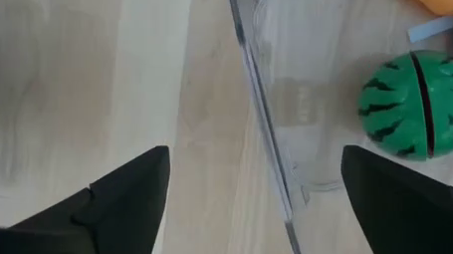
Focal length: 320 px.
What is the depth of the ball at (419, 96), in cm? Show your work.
True size ≈ 5.7 cm
Opposite edges: (403, 54), (441, 154)
Size in the image = √((441 - 403)² + (154 - 54)²) = 107 px
Depth = focal length · true size / size in the image = 320 · 5.7 / 107 = 17.0 cm
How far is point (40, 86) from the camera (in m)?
0.22
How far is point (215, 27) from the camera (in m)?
0.21
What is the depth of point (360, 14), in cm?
21.0
